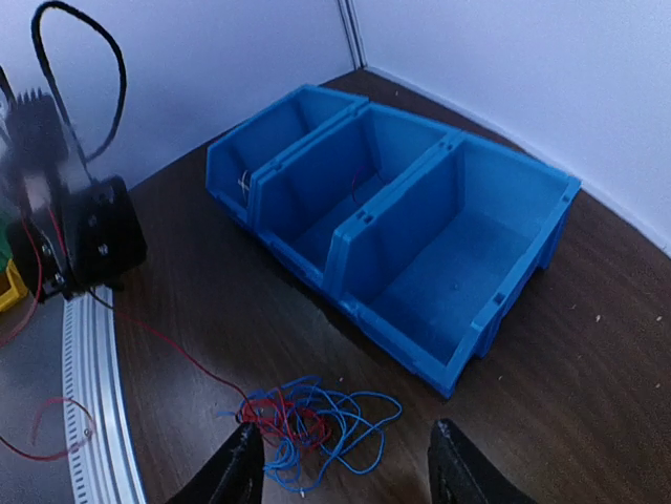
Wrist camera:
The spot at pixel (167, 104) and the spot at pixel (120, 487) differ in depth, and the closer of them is the spot at pixel (120, 487).
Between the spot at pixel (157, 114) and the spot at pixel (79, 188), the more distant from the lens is the spot at pixel (157, 114).
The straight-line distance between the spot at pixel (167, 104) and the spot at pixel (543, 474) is 928 millimeters.
